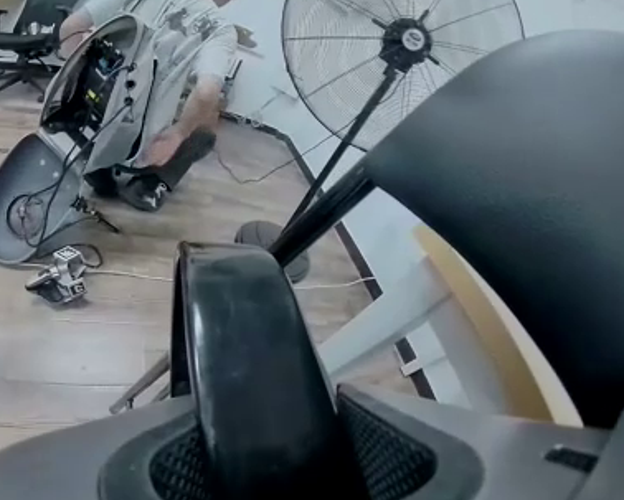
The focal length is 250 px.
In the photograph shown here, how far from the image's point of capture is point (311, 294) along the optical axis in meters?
1.241

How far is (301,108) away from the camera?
2488 mm

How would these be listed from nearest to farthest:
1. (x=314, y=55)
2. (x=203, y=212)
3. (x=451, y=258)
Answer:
1. (x=451, y=258)
2. (x=314, y=55)
3. (x=203, y=212)

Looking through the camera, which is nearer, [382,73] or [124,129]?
[124,129]

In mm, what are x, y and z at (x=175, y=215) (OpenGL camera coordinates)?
(-656, 179, -1093)

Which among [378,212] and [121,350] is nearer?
[121,350]

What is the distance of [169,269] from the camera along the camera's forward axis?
87.4 centimetres

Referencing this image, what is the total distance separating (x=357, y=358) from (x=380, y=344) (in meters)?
0.048

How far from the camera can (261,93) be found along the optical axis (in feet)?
7.538

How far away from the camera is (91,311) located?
1.970 feet

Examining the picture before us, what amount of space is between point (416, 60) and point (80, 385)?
141.8 cm

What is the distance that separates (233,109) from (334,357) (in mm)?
2660

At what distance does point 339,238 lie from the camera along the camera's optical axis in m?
1.820

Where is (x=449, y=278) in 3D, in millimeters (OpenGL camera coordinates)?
(138, -26, -231)

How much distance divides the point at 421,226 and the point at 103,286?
0.943 meters

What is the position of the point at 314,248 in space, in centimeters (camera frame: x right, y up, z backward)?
(1.6, 1.1, -154.8)

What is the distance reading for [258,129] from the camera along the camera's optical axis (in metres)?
2.547

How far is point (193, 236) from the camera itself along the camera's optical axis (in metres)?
1.066

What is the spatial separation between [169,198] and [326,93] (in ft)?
2.950

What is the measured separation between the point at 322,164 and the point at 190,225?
1.380m

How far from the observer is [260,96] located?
7.600 feet

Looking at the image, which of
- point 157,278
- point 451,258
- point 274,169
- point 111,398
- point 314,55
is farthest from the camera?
point 274,169

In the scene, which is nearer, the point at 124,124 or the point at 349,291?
the point at 124,124
